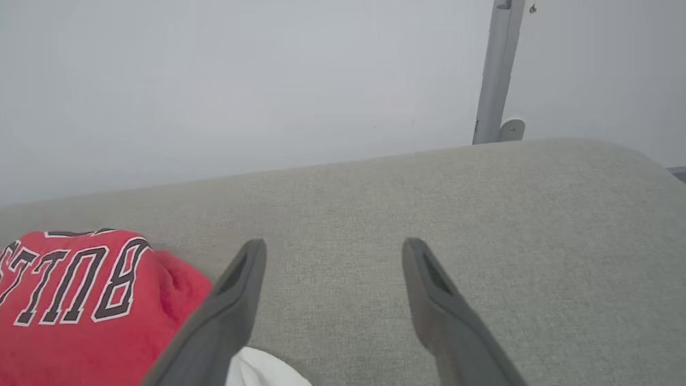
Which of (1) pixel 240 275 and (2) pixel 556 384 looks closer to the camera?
(1) pixel 240 275

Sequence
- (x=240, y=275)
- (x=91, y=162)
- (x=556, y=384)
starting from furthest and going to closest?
(x=91, y=162), (x=556, y=384), (x=240, y=275)

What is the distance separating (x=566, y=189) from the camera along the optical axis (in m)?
0.333

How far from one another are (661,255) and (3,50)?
2.572 feet

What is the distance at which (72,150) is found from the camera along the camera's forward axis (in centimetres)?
54.5

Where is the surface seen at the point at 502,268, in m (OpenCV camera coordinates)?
(0.124, 0.059, 0.271)

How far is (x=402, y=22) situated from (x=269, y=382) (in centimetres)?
45.4

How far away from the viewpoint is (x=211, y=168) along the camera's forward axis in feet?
1.934

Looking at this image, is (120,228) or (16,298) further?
(120,228)

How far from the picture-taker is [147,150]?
557 mm

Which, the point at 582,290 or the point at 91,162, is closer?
the point at 582,290

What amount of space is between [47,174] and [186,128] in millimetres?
284

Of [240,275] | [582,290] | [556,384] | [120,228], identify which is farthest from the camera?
[120,228]

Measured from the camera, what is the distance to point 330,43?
476mm

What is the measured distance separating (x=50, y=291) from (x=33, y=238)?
0.242ft

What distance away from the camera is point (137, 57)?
46.3cm

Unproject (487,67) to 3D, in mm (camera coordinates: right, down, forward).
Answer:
(220, -191, 525)

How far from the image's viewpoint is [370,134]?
573mm

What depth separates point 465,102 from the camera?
1.792ft

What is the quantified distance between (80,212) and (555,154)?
0.576m

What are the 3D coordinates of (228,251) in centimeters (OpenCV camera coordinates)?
(-10.8, 5.5, 31.7)

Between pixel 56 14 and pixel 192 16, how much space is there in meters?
0.180

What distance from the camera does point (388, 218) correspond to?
0.325 meters
